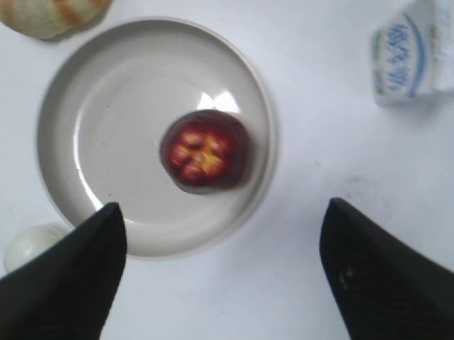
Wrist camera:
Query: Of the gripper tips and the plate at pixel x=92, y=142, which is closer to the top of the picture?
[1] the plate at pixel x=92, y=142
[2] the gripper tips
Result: [1]
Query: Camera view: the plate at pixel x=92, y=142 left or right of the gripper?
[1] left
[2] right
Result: [1]
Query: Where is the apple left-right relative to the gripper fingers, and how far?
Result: left 13 millimetres
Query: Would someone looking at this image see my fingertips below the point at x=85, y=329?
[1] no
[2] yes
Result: [1]
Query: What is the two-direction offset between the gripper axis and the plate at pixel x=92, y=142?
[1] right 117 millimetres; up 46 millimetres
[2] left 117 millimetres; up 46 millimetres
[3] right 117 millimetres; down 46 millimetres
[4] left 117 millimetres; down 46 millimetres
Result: [4]
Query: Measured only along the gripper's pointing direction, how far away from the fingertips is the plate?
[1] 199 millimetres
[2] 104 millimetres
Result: [1]
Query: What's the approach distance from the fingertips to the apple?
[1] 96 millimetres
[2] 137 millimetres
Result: [2]
